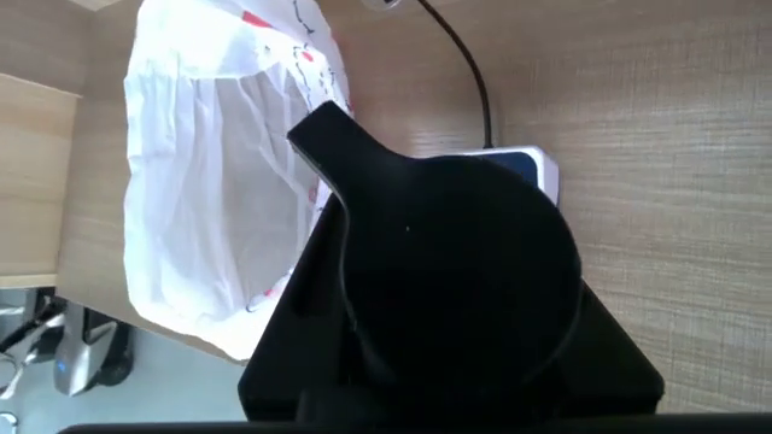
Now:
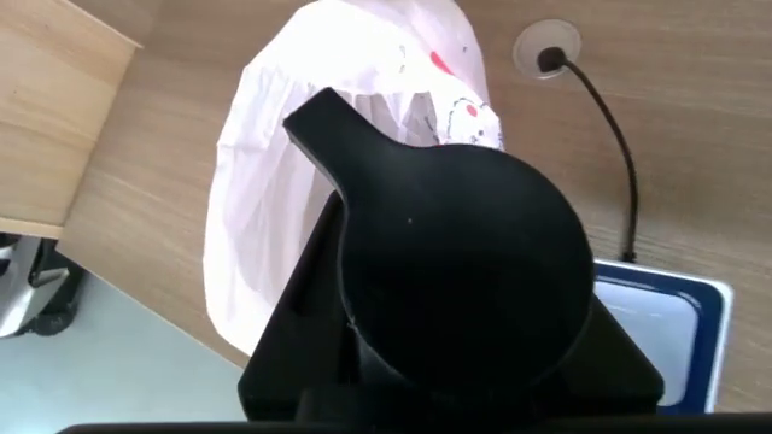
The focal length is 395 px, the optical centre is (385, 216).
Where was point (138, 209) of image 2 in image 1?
[107, 239]
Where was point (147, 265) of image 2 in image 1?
[123, 285]
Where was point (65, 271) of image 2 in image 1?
[114, 325]
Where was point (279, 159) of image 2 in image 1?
[189, 159]
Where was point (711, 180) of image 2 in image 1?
[546, 53]
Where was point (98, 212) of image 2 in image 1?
[79, 252]
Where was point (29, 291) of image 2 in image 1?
[86, 348]
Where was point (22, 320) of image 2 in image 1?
[87, 375]
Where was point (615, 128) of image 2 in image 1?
[457, 33]
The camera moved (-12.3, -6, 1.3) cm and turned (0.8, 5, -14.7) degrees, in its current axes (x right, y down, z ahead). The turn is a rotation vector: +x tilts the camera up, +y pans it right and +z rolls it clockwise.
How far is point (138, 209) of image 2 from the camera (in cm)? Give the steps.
In image 1: (107, 239)
Lens distortion: small
With the camera's turn undone = (107, 239) rotated by (-0.8, -5, 14.7) degrees = (55, 165)
Disparity in x = 55 − 138 = -83 px
Pixels from centre = 55 − 385 = -330 px
Depth = (focal length × move right − pixels from centre × move ahead) / disparity = (395 × (-12.3) − (-330) × 1.3) / (-83) = (-4858.5 − (-429)) / (-83) = -4429.5 / (-83) = 53.4 cm
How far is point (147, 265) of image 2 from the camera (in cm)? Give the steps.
In image 1: (123, 285)
Lens distortion: small
With the camera's turn undone = (123, 285) rotated by (-0.8, -5, 14.7) degrees = (59, 217)
Disparity in x = 59 − 147 = -88 px
Pixels from centre = 59 − 385 = -326 px
Depth = (focal length × move right − pixels from centre × move ahead) / disparity = (395 × (-12.3) − (-326) × 1.3) / (-88) = (-4858.5 − (-423.8)) / (-88) = -4434.7 / (-88) = 50.4 cm
